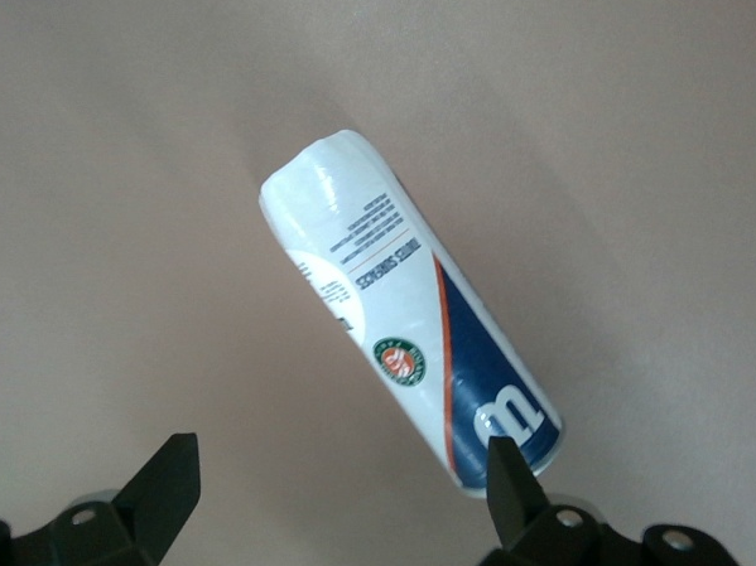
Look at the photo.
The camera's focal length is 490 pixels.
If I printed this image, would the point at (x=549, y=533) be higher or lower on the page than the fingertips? Lower
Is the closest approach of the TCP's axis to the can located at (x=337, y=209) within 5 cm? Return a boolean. False
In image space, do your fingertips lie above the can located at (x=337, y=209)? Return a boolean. False
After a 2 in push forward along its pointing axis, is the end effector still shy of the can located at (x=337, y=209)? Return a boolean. True
